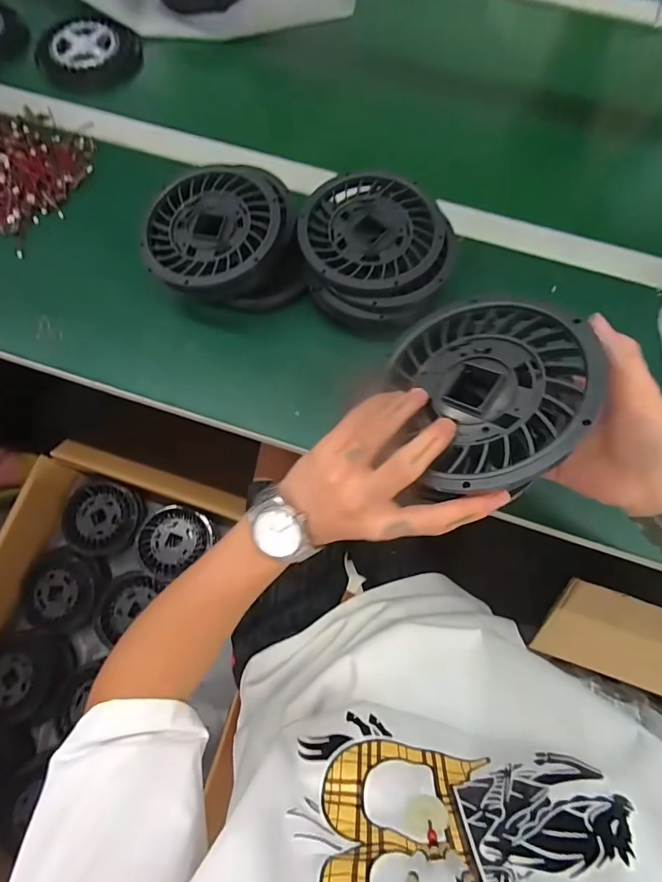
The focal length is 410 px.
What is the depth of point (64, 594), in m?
0.709
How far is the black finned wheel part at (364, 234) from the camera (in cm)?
38.9
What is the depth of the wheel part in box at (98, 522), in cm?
76.1
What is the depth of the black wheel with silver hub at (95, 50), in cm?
56.6
